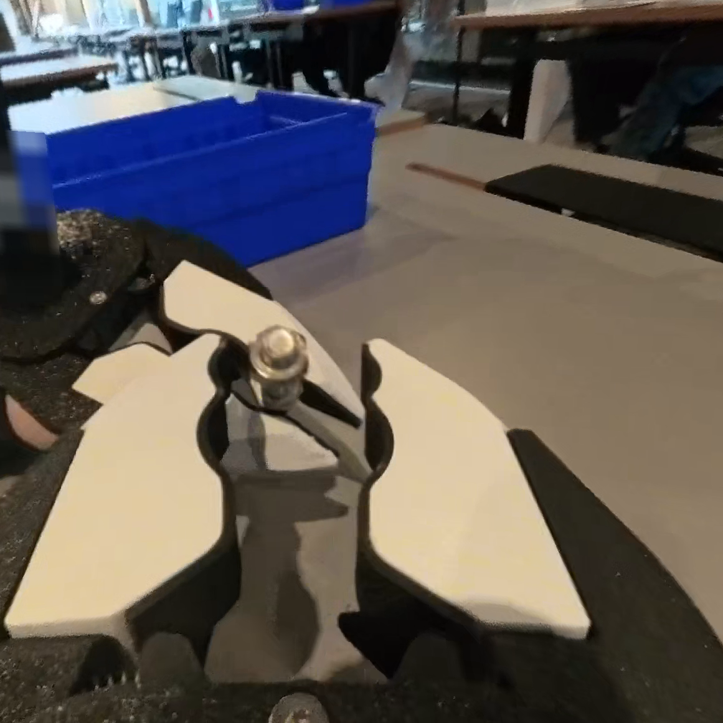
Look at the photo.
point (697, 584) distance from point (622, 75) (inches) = 94
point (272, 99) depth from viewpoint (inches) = 21
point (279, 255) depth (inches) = 17
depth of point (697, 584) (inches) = 8
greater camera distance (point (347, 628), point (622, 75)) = point (622, 75)
